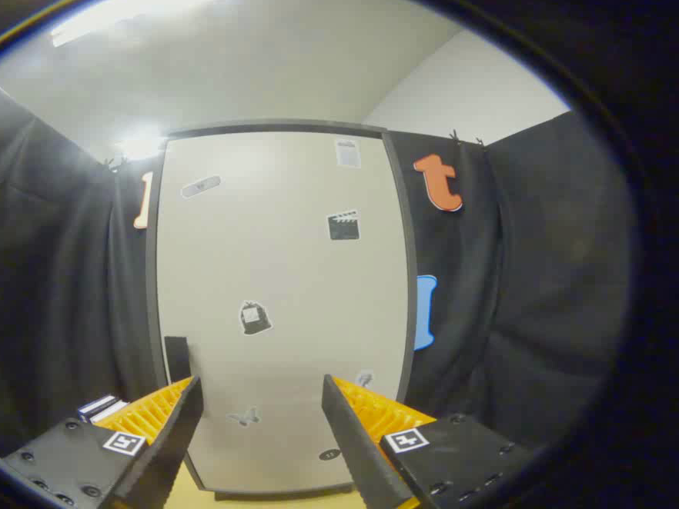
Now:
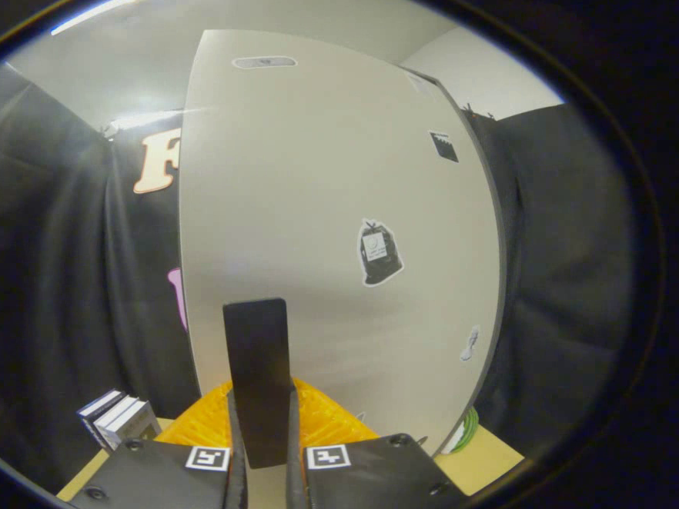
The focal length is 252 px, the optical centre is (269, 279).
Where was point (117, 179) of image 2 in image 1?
[120, 210]
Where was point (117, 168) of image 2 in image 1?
[120, 199]
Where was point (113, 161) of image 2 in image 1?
[117, 192]
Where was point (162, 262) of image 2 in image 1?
hidden
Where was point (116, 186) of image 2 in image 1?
[119, 217]
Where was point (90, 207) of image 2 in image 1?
[96, 235]
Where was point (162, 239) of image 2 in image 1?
hidden
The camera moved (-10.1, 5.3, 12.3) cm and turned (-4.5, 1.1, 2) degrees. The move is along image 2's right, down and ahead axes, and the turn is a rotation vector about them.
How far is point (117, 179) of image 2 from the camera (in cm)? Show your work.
Match in image 1: (120, 210)
Lens distortion: too large to triangulate
Depth ≈ 79.2 cm
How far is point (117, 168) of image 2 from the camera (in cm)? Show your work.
Match in image 1: (120, 199)
Lens distortion: too large to triangulate
Depth ≈ 79.1 cm
